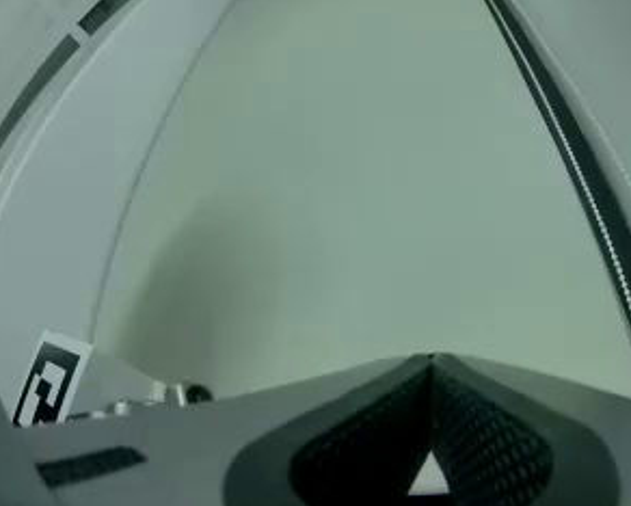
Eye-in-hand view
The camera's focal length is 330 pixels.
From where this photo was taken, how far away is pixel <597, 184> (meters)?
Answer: 0.229 metres
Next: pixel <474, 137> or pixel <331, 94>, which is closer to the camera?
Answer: Pixel <474, 137>
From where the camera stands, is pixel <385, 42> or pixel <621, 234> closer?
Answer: Pixel <621, 234>
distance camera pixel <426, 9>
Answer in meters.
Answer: 0.465 metres
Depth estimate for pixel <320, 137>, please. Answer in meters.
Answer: 0.466 metres
